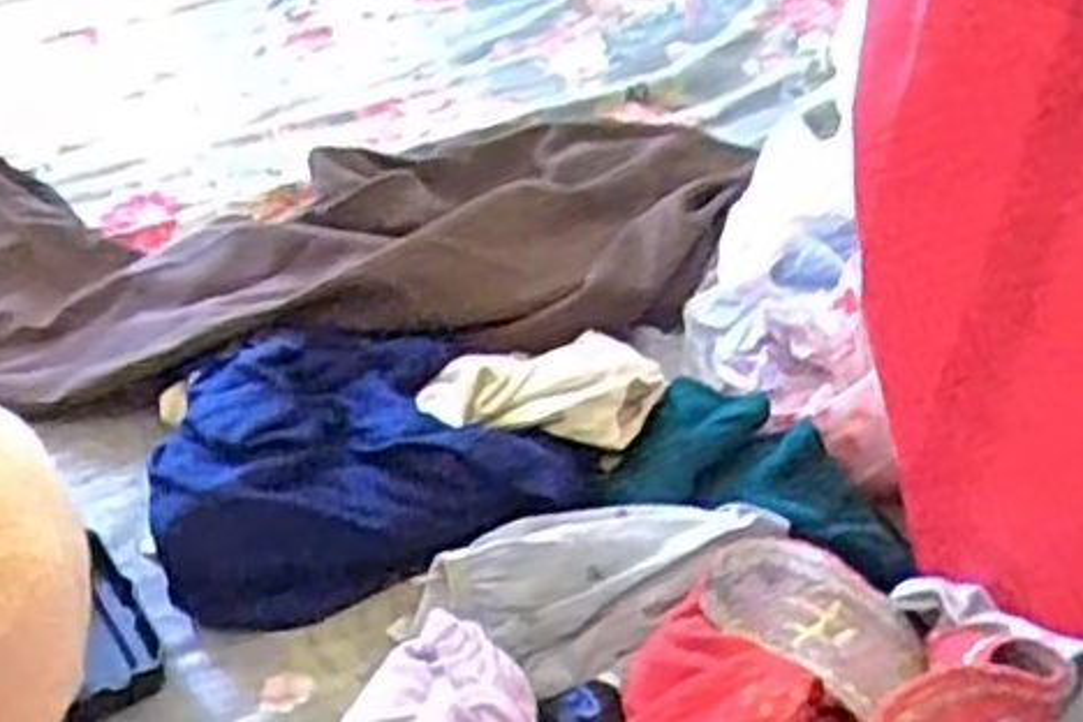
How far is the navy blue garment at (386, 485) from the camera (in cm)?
69.0
